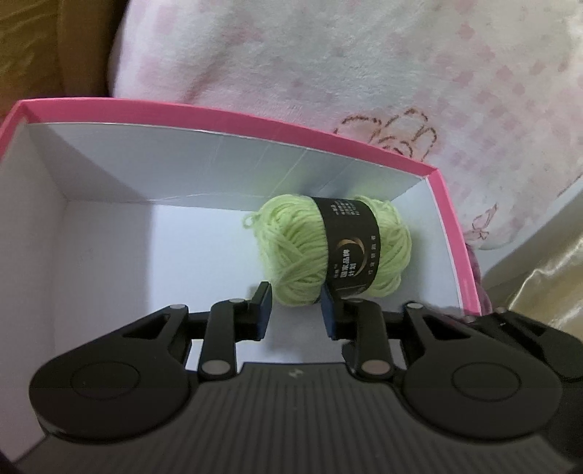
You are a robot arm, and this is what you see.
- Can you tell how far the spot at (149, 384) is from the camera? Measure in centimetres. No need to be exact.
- approximately 5 centimetres
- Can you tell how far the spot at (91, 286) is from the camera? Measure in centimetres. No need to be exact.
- approximately 15 centimetres
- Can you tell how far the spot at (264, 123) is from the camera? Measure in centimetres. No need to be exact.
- approximately 13 centimetres
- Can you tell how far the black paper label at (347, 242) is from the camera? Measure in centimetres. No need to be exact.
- approximately 17 centimetres
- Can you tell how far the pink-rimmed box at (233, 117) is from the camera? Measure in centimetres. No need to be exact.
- approximately 12 centimetres
